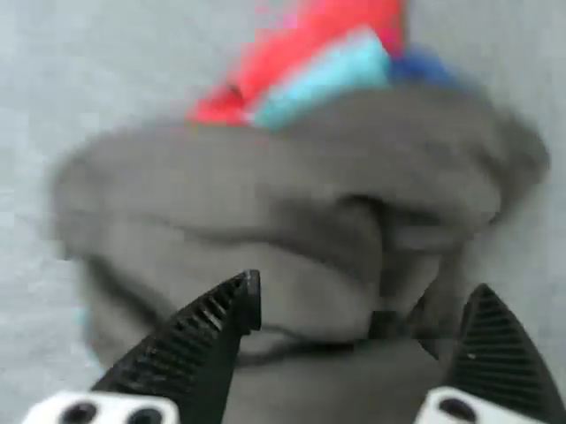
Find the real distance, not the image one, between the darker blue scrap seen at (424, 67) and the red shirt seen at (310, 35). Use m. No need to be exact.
Straight line: 0.07 metres.
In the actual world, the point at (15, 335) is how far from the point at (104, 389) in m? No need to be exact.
Estimated: 0.23 metres.
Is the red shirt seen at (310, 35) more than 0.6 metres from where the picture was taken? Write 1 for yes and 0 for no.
0
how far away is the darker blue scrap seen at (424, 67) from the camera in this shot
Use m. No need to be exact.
It's about 0.24 metres away.
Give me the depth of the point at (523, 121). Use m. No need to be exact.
Somewhere near 0.24 metres.
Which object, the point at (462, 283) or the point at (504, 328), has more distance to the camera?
The point at (462, 283) is the more distant one.
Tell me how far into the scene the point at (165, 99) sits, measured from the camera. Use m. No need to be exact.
It's roughly 0.25 metres from the lens.
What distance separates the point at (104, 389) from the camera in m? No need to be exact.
Depth: 0.08 metres.
